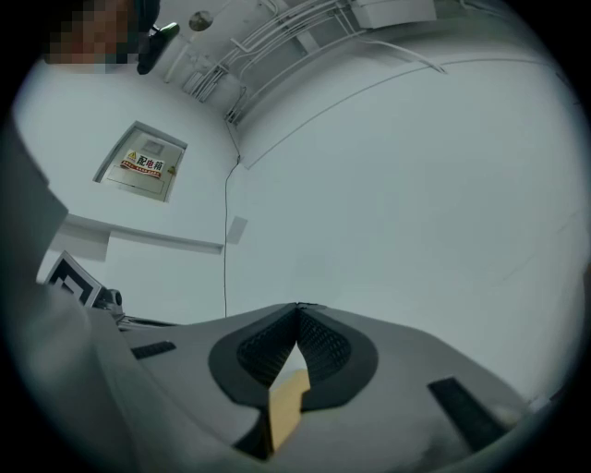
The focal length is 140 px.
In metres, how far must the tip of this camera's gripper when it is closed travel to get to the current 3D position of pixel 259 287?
0.705

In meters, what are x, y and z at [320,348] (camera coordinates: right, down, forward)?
(0.015, 0.073, 0.074)

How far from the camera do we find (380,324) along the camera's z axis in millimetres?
65

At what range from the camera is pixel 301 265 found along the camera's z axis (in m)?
0.612

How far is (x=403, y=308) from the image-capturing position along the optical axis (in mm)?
357

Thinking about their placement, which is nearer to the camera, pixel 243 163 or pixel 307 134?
pixel 307 134

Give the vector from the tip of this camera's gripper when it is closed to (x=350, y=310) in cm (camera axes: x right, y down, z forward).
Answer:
(20.4, 22.8, 34.9)

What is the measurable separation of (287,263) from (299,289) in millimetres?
135

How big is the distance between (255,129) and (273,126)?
11.58 inches

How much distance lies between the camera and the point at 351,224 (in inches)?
20.46

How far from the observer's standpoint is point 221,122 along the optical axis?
1134mm

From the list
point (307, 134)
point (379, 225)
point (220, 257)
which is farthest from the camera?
point (220, 257)

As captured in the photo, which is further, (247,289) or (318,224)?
(247,289)

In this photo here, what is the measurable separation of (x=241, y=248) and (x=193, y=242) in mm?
302

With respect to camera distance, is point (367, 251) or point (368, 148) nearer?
point (367, 251)

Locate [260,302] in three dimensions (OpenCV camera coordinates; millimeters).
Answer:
(-197, 375, 707)

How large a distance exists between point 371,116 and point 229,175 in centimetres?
104.5

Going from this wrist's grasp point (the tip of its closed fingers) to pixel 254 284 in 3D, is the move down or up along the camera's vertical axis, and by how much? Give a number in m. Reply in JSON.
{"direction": "down", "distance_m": 0.234}

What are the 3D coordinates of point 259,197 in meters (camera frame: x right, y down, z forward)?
(-0.248, -0.245, 0.884)

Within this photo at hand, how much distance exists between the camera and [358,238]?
1.619 ft

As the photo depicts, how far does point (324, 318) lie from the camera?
7.9 cm

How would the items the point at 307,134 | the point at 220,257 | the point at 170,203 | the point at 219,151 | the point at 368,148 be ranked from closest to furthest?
the point at 368,148
the point at 170,203
the point at 307,134
the point at 220,257
the point at 219,151

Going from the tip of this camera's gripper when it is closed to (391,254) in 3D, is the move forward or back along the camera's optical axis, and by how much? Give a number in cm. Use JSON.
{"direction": "forward", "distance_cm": 31.0}

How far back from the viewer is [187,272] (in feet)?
2.127

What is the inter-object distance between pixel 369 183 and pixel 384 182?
5.8cm

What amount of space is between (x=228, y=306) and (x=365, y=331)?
105.5 cm

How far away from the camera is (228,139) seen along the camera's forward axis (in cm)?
115.1
